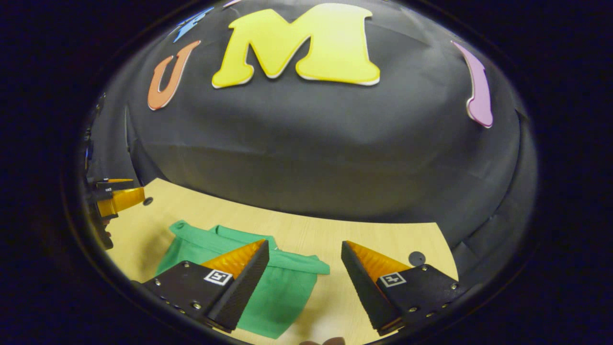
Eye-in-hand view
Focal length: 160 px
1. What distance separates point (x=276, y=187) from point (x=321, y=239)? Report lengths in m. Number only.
0.172
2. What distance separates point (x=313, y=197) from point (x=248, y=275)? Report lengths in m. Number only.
0.285
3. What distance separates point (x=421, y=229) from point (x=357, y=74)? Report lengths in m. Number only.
0.468
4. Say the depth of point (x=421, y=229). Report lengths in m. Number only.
0.326
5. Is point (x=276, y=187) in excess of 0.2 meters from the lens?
yes
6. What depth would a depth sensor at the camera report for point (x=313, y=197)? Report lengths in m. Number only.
0.357
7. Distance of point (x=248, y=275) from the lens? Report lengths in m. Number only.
0.078
